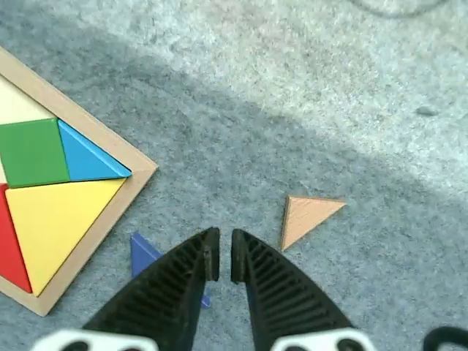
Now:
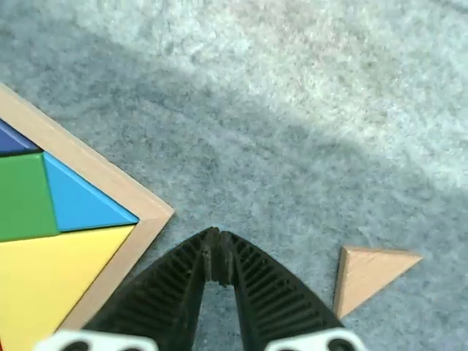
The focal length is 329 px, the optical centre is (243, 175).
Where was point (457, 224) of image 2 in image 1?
[375, 179]
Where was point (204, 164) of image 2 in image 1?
[181, 130]
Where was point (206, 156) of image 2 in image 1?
[182, 123]
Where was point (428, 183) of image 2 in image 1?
[353, 148]
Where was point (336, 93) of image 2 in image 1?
[282, 76]
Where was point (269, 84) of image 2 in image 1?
[231, 69]
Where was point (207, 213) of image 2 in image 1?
[183, 168]
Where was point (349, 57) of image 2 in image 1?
[292, 48]
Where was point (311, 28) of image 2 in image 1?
[263, 26]
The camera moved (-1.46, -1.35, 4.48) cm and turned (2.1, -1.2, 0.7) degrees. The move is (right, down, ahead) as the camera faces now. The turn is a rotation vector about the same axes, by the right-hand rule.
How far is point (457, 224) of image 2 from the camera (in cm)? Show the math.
Same point in image 1: (375, 179)
Lens distortion: small
With the camera's turn undone = (375, 179) rotated by (-2.1, 1.2, -0.7) degrees = (383, 189)
Shift in x = 383 - 457 = -74 px
Pixels from centre = 383 - 243 = 140 px
Depth = (focal length × move right - pixels from centre × move ahead) / shift = (329 × (-1.46) - 140 × 4.48) / (-74) = (-480.34 - 627.2) / (-74) = -1107.54 / (-74) = 15.0 cm
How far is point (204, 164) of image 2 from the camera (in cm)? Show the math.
Same point in image 1: (181, 130)
Lens distortion: small
With the camera's turn undone = (181, 130) rotated by (-2.1, 1.2, -0.7) degrees = (188, 143)
Shift in y = 143 - 164 = -21 px
Pixels from centre = 143 - 175 = -32 px
Depth = (focal length × move down - pixels from centre × move ahead) / shift = (329 × (-1.35) - (-32) × 4.48) / (-21) = (-444.15 - (-143.36)) / (-21) = -300.79 / (-21) = 14.3 cm
